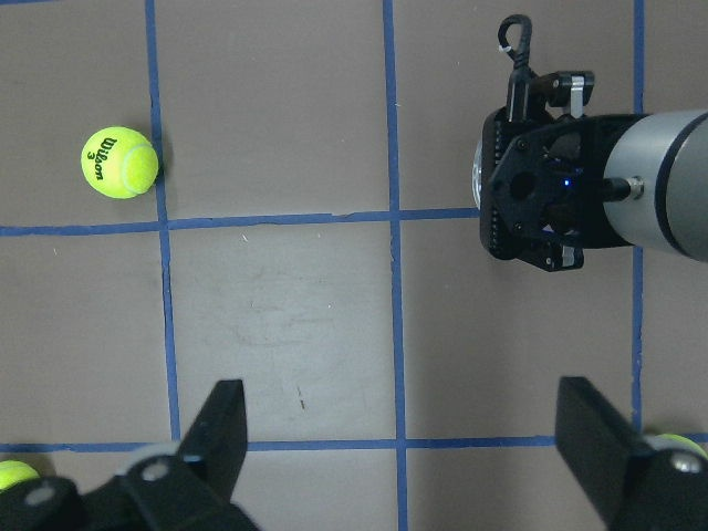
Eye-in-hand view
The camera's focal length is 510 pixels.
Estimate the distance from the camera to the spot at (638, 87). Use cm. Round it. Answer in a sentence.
The range from the camera to the spot at (638, 87) is 51cm.
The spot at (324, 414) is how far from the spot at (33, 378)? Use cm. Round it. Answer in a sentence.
Measured point to point, the spot at (33, 378) and the spot at (324, 414) are 31cm apart.
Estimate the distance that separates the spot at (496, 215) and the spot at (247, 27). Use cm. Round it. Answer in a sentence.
The distance from the spot at (496, 215) to the spot at (247, 27) is 36cm.
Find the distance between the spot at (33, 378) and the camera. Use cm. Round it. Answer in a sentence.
The distance between the camera and the spot at (33, 378) comes out to 54cm.
